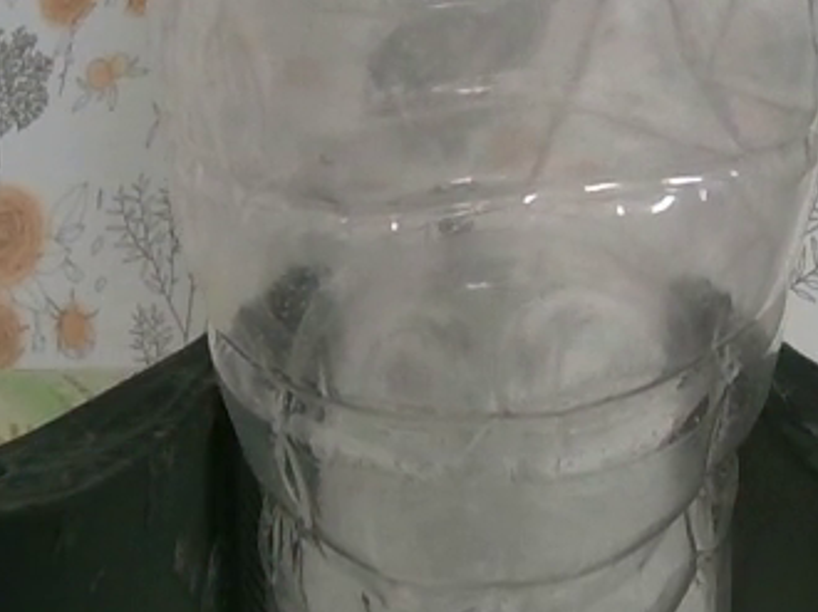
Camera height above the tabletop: 33.2cm
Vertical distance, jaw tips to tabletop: 18.6cm
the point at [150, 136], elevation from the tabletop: 0.0cm
